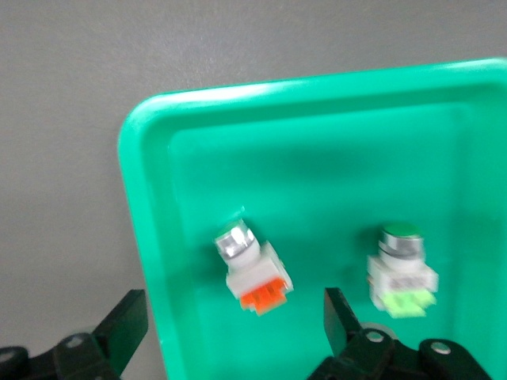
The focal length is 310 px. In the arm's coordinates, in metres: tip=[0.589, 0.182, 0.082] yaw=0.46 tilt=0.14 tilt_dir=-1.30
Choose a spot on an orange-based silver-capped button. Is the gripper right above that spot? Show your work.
Orange-based silver-capped button: at (251, 269)
Where the gripper would land: (242, 266)
Offset right in the picture ≈ 0.006 m
Offset up in the picture ≈ -0.002 m
Picture right, in the arm's axes = (cos(yaw), sin(yaw)) = (cos(0.46), sin(0.46)) = (0.896, 0.444)
Picture up, in the arm's axes = (-sin(yaw), cos(yaw)) = (-0.444, 0.896)
Move = offset right × picture right + offset up × picture up = 0.006 × (0.896, 0.444) + (-0.002) × (-0.444, 0.896) = (0.006, 0.001) m
Target = tip + move = (0.589, 0.182) + (0.006, 0.001) = (0.595, 0.183) m
Length of the move = √(0.006² + 0.001²) = 0.006 m
Lined up (within 0.02 m)? 0.006 < 0.02, so yes
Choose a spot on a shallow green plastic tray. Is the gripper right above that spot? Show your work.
Shallow green plastic tray: at (150, 237)
Where the gripper would land: (242, 266)
Offset right in the picture ≈ -0.063 m
Offset up in the picture ≈ 0.022 m
Picture right, in the arm's axes = (cos(yaw), sin(yaw)) = (cos(0.46), sin(0.46)) = (0.896, 0.444)
Picture up, in the arm's axes = (-sin(yaw), cos(yaw)) = (-0.444, 0.896)
Move = offset right × picture right + offset up × picture up = -0.063 × (0.896, 0.444) + 0.022 × (-0.444, 0.896) = (-0.066, -0.008) m
Target = tip + move = (0.589, 0.182) + (-0.066, -0.008) = (0.523, 0.174) m
Length of the move = √((-0.066)² + (-0.008)²) = 0.066 m
Lined up (within 0.02 m)? 0.066 ≥ 0.02, so no
